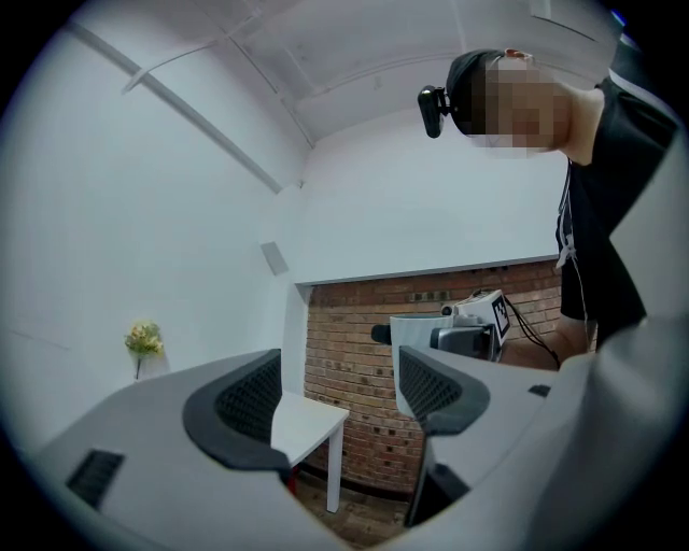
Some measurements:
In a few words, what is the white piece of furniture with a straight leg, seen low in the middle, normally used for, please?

Putting things on

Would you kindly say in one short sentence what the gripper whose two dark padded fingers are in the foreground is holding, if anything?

It isn't holding anything between its fingers.

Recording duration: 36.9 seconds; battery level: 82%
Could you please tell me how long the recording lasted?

36.9 seconds

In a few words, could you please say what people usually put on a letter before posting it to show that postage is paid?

A postage stamp

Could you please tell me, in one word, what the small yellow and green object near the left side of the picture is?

Flowers

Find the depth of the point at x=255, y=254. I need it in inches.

36.8 inches

